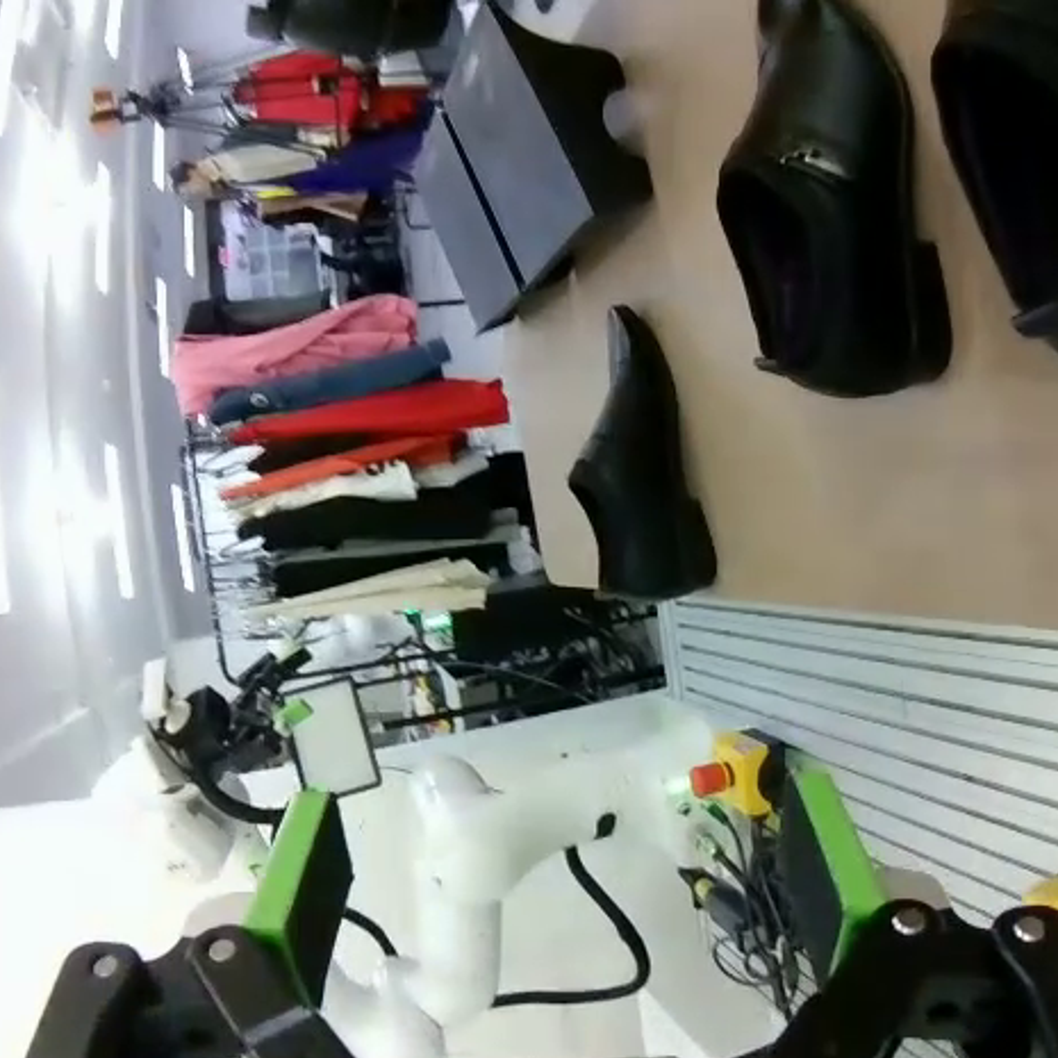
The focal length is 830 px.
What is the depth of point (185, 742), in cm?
81.4
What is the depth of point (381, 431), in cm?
214.9
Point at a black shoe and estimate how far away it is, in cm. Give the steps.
Position in the image: (626, 478)
Opposite edges: (572, 470), (681, 444)
Apparent size = sqrt((681 - 572)^2 + (470 - 444)^2) = 112 px
True size: about 9.8 cm
Depth = focal length * true size / apparent size = 830 * 9.8 / 112 = 72.6 cm
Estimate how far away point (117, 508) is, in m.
5.008
